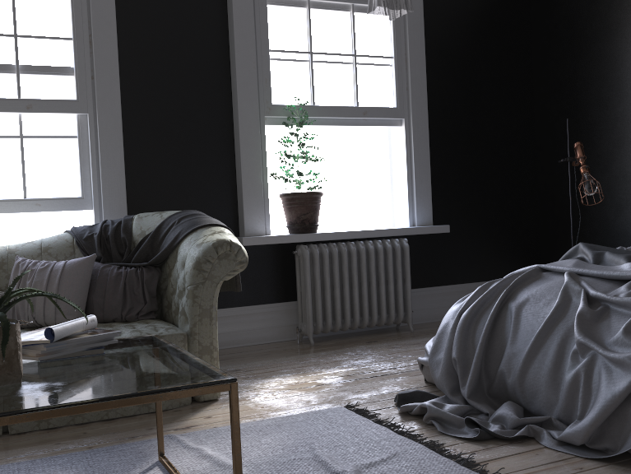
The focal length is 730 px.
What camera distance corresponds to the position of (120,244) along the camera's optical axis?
16.1 ft

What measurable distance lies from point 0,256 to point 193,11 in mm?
2505

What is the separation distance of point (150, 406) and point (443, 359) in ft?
5.37

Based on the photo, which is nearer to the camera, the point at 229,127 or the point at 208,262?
the point at 208,262

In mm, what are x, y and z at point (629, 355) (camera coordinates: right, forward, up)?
(1263, 2916, -474)

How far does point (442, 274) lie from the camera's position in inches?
274

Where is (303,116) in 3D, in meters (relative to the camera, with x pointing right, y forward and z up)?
(-0.10, 6.17, 1.02)

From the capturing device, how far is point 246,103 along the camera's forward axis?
597cm

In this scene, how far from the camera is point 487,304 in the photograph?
396 cm

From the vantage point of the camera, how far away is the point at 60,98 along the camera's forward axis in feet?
17.8

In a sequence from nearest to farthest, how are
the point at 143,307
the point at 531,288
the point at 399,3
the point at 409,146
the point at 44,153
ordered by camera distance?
the point at 399,3, the point at 531,288, the point at 143,307, the point at 44,153, the point at 409,146

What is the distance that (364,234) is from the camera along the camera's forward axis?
6259 mm

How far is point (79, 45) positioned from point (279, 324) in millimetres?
2720

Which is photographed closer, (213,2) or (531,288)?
(531,288)

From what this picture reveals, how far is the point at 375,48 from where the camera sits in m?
6.54

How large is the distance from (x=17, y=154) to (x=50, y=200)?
1.31ft

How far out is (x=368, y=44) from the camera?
651 centimetres

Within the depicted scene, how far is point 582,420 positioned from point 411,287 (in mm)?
3786

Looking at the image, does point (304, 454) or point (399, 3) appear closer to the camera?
point (399, 3)

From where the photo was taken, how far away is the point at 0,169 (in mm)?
5292

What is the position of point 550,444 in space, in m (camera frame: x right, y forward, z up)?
(1.02, 3.14, -0.90)

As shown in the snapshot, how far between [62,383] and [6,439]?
1695 mm

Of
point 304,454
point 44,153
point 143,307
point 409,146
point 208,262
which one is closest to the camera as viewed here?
point 304,454
